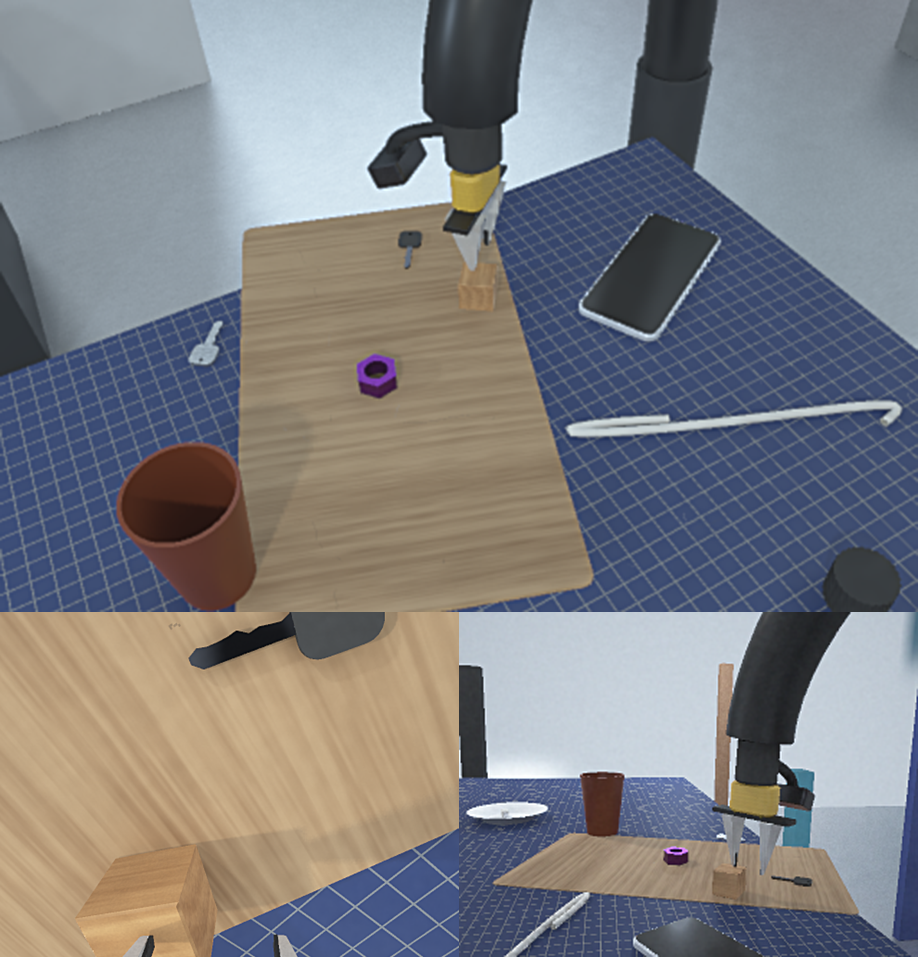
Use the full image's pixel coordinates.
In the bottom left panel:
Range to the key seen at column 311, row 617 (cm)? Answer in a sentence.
The distance between the lens and the key seen at column 311, row 617 is 8.5 centimetres.
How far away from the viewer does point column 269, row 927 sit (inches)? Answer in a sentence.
The depth of point column 269, row 927 is 5.2 inches.
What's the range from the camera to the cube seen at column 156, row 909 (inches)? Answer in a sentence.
From where the picture was taken, the cube seen at column 156, row 909 is about 3.5 inches away.
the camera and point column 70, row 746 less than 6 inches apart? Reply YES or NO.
YES
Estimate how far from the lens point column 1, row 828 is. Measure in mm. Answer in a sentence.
Point column 1, row 828 sits 121 millimetres from the camera.
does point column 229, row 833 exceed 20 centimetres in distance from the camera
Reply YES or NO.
NO
